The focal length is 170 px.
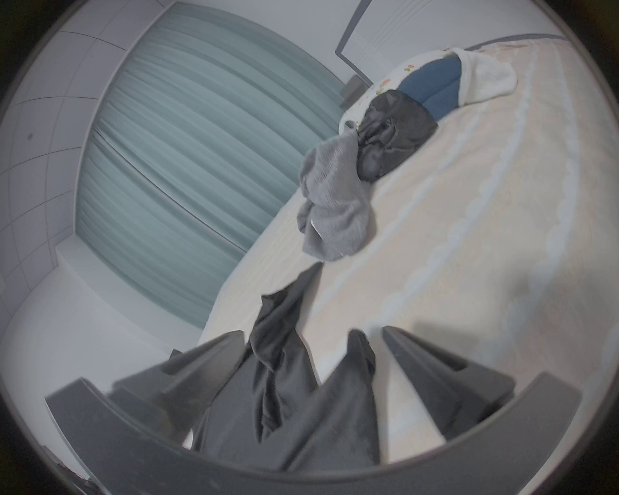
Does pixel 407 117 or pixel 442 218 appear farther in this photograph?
pixel 407 117

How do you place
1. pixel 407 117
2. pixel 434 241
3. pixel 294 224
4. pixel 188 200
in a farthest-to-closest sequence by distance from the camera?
pixel 188 200
pixel 294 224
pixel 407 117
pixel 434 241

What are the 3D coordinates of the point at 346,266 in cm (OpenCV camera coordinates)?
(4.8, 2.4, 20.9)

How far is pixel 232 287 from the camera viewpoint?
0.847 metres

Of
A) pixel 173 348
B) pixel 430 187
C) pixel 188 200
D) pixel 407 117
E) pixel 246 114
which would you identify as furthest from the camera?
pixel 173 348

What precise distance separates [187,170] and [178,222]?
50.0 cm

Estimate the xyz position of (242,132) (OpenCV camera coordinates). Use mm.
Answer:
(-525, -905, 1099)

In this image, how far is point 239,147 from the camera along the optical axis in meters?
1.150

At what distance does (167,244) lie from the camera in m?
1.424

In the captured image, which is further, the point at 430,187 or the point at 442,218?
the point at 430,187

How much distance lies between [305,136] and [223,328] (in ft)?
4.509

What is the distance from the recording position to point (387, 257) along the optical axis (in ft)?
0.541

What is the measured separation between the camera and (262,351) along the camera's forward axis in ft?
0.551

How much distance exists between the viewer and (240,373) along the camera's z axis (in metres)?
0.240

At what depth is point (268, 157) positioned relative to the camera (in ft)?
3.985

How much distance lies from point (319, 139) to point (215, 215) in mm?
1107

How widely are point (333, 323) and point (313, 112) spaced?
5.006ft

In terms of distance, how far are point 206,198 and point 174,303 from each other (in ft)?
5.156

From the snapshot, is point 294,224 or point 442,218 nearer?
point 442,218

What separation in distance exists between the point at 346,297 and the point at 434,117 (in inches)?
13.80

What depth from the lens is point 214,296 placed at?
5.867 feet

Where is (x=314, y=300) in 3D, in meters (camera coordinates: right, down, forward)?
(0.008, 0.071, 0.219)

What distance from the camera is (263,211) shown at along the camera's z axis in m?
1.414
